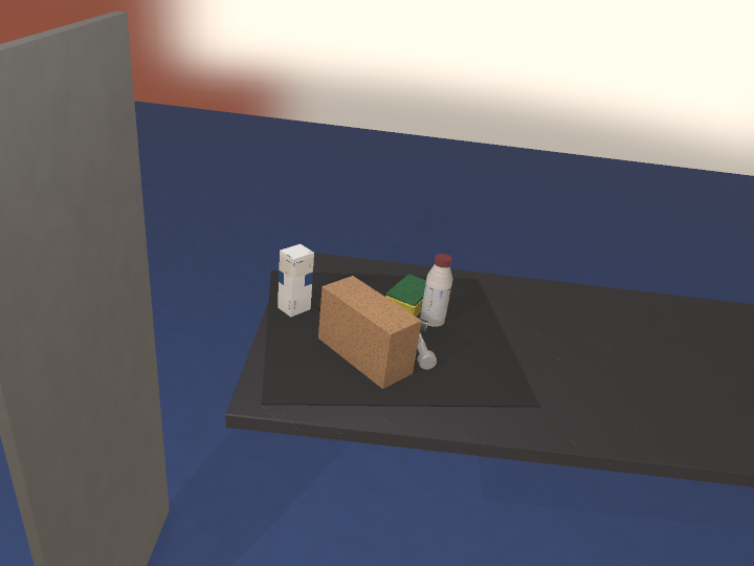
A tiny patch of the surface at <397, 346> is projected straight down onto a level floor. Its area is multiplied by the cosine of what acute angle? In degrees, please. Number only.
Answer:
90
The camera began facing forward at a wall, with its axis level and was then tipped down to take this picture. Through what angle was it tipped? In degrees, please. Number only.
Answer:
30
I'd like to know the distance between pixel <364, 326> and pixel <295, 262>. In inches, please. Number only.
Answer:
8
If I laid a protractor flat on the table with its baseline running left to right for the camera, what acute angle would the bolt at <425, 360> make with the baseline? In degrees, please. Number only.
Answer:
79
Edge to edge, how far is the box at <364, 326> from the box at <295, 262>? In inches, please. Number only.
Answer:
3
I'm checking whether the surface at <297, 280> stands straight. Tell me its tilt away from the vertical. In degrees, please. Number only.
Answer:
0
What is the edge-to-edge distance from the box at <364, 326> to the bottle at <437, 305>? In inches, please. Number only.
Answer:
5
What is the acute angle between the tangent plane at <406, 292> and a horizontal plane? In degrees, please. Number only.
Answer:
0
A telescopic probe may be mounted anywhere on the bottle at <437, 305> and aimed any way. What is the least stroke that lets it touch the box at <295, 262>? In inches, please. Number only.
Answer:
8
